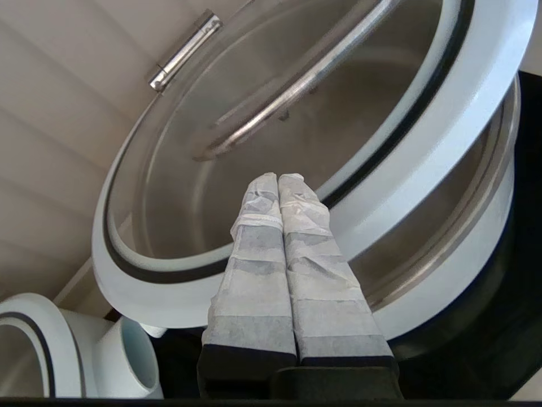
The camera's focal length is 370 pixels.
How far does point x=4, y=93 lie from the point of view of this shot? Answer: 37.9 centimeters
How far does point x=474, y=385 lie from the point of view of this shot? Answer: 26.6 centimeters
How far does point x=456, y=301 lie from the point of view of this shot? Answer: 29.3 centimeters
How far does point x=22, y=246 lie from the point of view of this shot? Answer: 47.9 centimeters
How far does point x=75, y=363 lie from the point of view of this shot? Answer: 29.6 centimeters
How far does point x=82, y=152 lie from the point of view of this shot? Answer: 46.0 centimeters
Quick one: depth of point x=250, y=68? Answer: 38.8 centimeters
